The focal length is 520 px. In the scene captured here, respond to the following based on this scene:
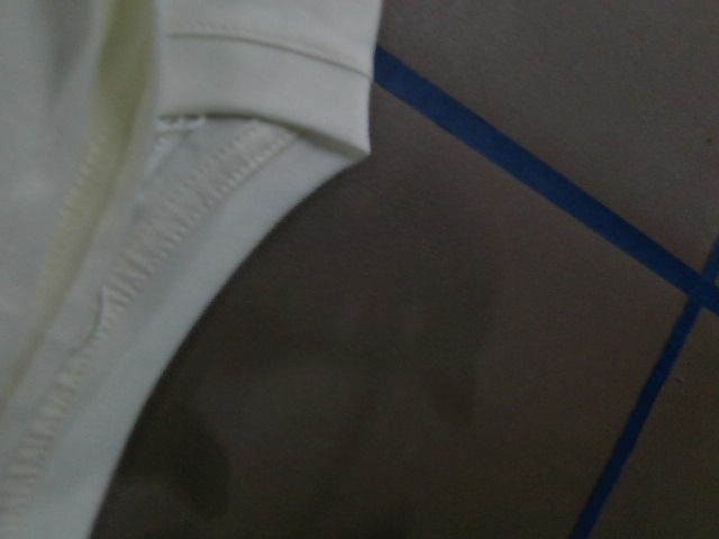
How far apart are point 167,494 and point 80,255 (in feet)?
0.240

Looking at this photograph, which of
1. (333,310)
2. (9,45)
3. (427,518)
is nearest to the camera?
(9,45)

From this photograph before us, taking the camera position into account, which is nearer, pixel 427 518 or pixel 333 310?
pixel 333 310

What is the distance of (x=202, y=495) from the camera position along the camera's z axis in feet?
0.505

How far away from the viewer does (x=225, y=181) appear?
138 millimetres

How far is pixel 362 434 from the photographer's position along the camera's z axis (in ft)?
0.558

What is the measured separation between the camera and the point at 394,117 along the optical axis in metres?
0.158

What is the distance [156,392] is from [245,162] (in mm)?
68

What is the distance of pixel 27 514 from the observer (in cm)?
13.6

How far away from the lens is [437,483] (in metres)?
0.184

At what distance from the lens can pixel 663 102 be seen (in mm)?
195

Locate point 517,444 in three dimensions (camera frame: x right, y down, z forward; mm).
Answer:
(58, 66, 194)

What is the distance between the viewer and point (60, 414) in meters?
0.135

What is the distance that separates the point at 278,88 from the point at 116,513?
4.98 inches

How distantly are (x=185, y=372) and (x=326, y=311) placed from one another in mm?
44

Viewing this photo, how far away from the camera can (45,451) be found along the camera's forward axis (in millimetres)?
135

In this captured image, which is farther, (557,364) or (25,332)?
(557,364)

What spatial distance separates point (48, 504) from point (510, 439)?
0.488 feet

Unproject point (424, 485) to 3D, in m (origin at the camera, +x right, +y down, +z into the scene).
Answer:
(0.022, 0.076, 0.182)

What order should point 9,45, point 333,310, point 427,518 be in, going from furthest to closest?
point 427,518 → point 333,310 → point 9,45

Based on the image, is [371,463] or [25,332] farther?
[371,463]

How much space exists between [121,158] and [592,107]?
0.155m

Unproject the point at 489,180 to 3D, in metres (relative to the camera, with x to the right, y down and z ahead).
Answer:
(0.043, -0.029, 0.173)
